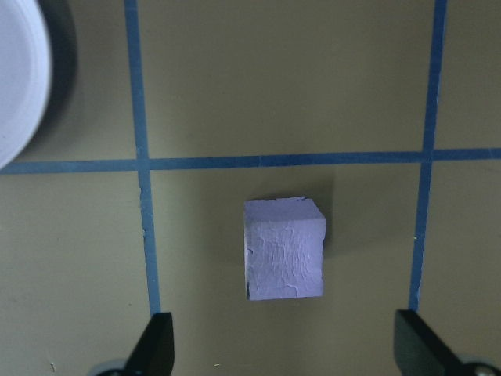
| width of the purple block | 2 inches. |
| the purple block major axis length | 3 inches. |
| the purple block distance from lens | 10 inches. |
